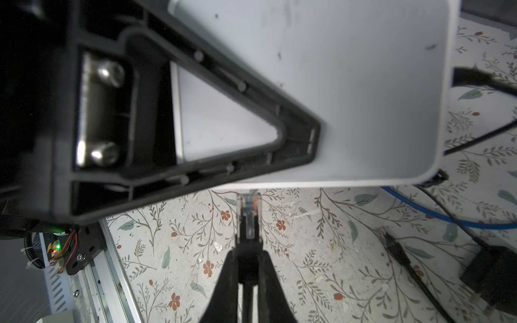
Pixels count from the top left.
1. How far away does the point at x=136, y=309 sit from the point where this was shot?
0.27 m
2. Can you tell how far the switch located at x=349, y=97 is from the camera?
0.07 m
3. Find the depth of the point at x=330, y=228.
0.25 m
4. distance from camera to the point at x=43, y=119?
0.05 m
